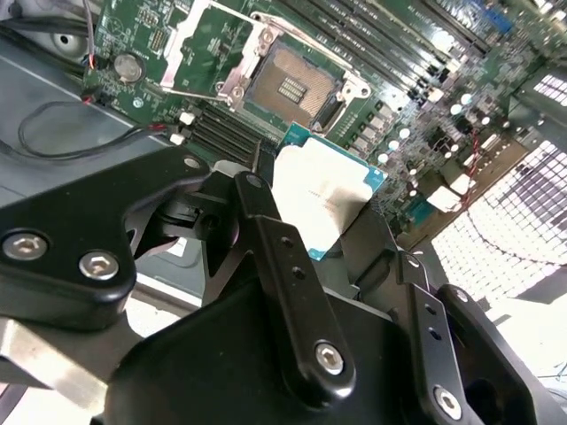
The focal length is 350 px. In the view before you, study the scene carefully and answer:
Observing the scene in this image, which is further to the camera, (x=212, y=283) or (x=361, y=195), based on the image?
(x=361, y=195)

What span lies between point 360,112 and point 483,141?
3.89 inches

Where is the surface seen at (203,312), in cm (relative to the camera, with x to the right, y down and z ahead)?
(-1.6, 2.0, 6.9)

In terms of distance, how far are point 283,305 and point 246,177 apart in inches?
2.09

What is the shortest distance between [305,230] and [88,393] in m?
0.108

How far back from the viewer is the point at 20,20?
0.860 ft

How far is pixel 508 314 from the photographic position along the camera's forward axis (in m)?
0.206

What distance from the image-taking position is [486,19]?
0.233 metres

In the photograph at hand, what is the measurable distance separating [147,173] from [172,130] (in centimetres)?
20.0

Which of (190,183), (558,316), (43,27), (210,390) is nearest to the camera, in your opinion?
(210,390)

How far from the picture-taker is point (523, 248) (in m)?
0.334

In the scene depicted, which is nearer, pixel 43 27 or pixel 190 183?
pixel 190 183

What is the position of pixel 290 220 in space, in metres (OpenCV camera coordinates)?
(0.003, 0.004, 0.152)

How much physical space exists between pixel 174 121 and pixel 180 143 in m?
0.020

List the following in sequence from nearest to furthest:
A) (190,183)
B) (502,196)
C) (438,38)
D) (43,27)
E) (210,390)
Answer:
(210,390) < (190,183) < (438,38) < (43,27) < (502,196)

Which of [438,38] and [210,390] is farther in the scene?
[438,38]

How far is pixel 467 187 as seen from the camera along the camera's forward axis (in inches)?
10.99

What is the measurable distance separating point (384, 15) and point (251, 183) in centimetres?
19.3

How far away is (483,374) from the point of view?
92mm

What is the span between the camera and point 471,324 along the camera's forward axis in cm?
10.1

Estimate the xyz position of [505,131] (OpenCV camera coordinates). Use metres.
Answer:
(0.174, -0.062, 0.271)

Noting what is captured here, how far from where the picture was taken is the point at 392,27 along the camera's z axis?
0.239m

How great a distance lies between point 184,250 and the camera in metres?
0.223
